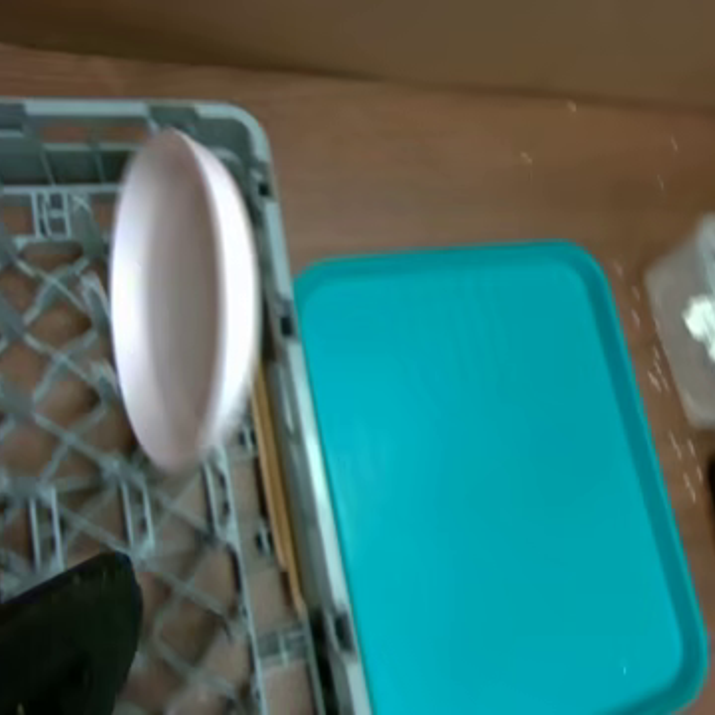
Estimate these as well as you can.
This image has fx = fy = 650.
(1) how far do I still have to push forward to be even with the small white bowl seen at (185, 304)
Roughly is fine.
Solution: ~24 centimetres
(2) gripper to the small white bowl seen at (185, 304): go left or go right?
Solution: Left
